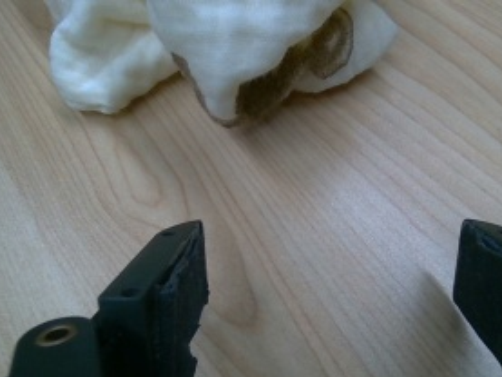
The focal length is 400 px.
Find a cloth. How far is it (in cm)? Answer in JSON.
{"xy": [211, 44], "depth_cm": 10.1}
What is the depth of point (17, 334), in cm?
10.8
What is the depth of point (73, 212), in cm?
12.5
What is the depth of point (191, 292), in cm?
8.0
